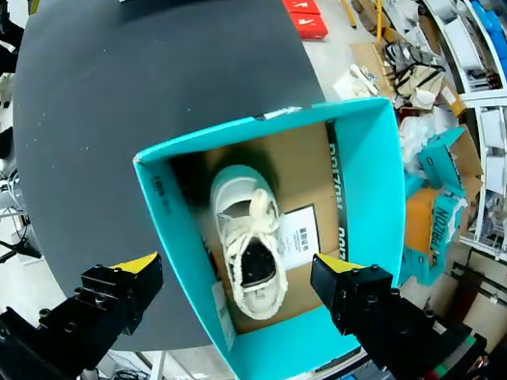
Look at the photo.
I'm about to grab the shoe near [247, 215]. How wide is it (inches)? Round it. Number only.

3

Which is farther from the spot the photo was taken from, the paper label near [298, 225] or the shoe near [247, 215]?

paper label

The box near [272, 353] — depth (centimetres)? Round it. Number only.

29

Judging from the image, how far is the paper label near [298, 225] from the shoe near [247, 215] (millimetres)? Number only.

128

